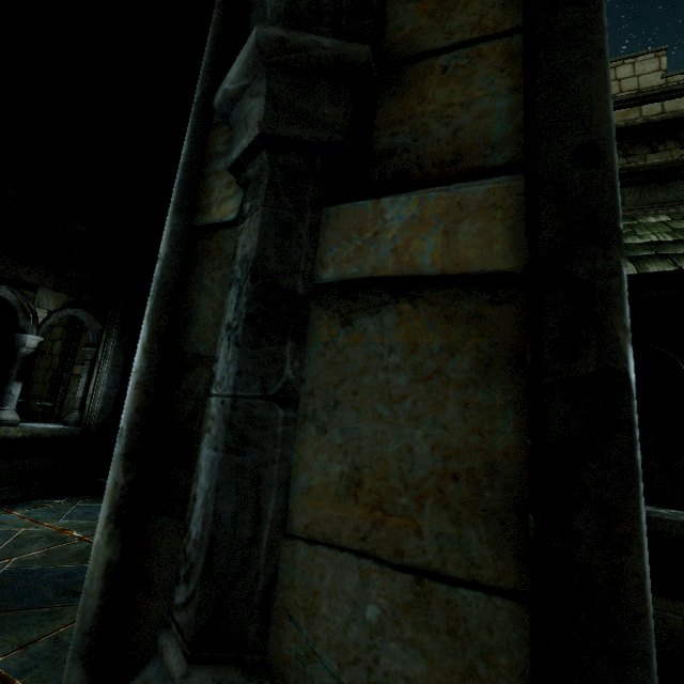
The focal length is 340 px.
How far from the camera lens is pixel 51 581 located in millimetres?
2791

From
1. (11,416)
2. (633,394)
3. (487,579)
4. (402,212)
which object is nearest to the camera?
(633,394)

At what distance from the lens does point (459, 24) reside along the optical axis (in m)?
0.62

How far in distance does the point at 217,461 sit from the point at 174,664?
0.27m

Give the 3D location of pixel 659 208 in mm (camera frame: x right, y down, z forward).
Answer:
(4445, -1860, 4781)

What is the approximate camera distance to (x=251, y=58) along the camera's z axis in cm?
61

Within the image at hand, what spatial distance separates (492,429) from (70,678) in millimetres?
776

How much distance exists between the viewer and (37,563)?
10.0ft

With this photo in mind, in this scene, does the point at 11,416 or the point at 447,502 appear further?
the point at 11,416

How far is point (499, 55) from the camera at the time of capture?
576 millimetres

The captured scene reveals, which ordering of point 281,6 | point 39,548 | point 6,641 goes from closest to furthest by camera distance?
1. point 281,6
2. point 6,641
3. point 39,548

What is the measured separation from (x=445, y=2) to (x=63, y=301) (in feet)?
20.8

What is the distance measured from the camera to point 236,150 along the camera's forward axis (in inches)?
26.3

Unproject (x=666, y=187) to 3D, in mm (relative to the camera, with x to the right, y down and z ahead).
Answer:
(4709, -2242, 4965)

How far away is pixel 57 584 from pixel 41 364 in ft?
19.2

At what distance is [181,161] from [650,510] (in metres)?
4.80

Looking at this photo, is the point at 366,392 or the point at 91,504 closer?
the point at 366,392

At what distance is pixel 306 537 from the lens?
51 centimetres

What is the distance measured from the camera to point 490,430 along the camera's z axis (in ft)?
1.49

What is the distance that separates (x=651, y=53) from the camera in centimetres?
830

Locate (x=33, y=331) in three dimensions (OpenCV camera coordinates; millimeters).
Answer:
(-4339, -143, 4812)

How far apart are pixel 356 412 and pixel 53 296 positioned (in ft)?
20.7

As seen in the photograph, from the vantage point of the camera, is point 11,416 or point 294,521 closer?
point 294,521
